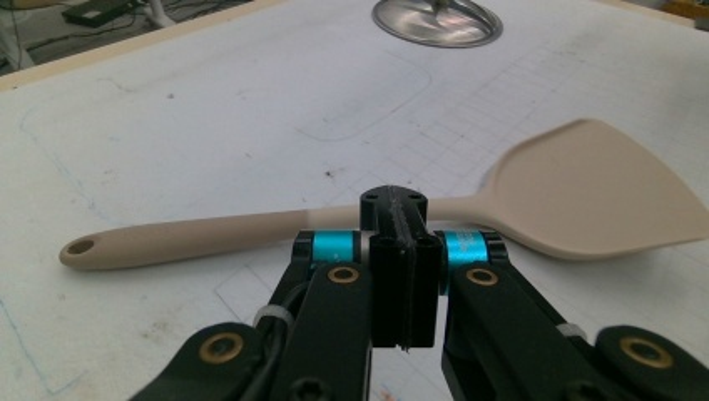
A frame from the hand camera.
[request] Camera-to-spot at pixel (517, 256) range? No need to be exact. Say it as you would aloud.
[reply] one hundred ninety-nine millimetres
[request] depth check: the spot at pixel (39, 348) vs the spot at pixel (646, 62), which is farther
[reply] the spot at pixel (646, 62)
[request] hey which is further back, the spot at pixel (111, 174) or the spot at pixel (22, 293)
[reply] the spot at pixel (111, 174)
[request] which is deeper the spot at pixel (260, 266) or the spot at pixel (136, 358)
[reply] the spot at pixel (260, 266)
